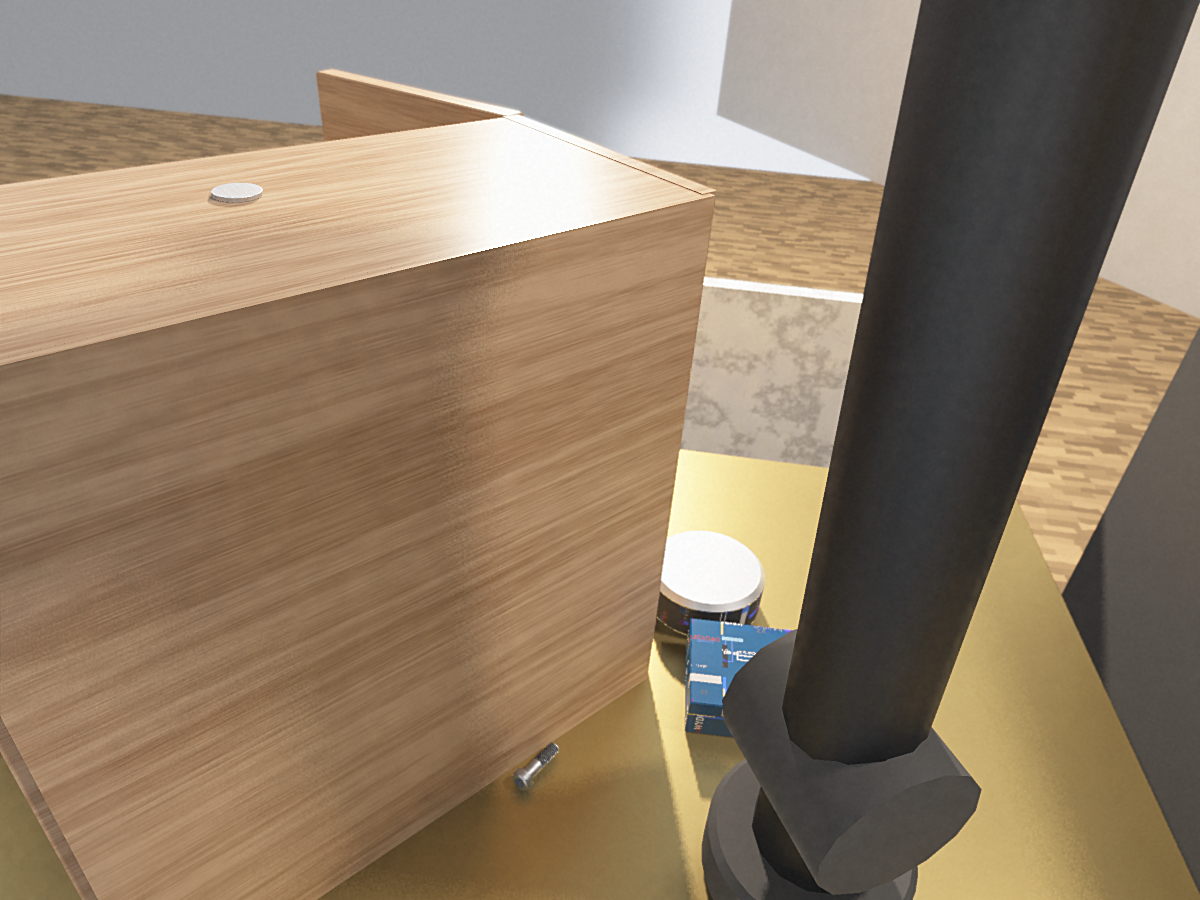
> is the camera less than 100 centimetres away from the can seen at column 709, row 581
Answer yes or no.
yes
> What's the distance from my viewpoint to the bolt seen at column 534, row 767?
roughly 49.4 centimetres
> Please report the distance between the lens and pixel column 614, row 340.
roughly 38.2 centimetres
